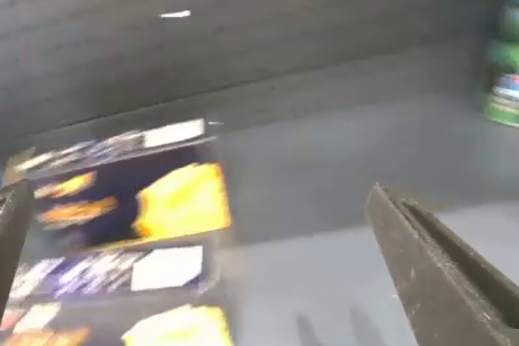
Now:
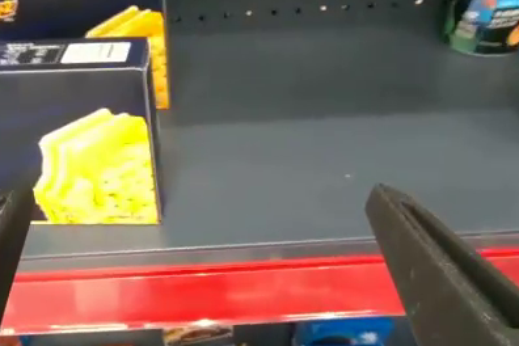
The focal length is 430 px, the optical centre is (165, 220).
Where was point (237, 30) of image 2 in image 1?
[280, 122]
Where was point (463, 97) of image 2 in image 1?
[512, 184]
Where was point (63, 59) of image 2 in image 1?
[146, 275]
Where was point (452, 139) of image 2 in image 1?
[502, 240]
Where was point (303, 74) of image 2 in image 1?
[348, 170]
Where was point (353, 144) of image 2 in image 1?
hidden
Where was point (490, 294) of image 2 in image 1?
on the gripper
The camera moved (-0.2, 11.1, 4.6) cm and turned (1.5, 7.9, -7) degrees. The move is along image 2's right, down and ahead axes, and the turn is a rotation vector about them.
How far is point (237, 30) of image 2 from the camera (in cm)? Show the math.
In image 1: (280, 122)
Lens distortion: small
With the camera's turn undone = (280, 122) rotated by (-1.5, -7.9, 7) degrees = (228, 147)
Shift in y = 147 - 30 = 117 px
Pixels from centre = 147 - 220 = -73 px
Depth = (focal length · move down - pixels from centre · move ahead) / shift = (430 · 11.1 - (-73) · 4.6) / 117 = (4773 - (-335.8)) / 117 = 5108.8 / 117 = 43.7 cm
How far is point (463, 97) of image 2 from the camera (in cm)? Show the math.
In image 1: (512, 184)
Lens distortion: small
With the camera's turn undone = (512, 184) rotated by (-1.5, -7.9, 7) degrees = (424, 233)
Shift in y = 233 - 97 = 136 px
Pixels from centre = 233 - 220 = 13 px
Depth = (focal length · move down - pixels from centre · move ahead) / shift = (430 · 11.1 - 13 · 4.6) / 136 = (4773 - 59.8) / 136 = 4713.2 / 136 = 34.7 cm
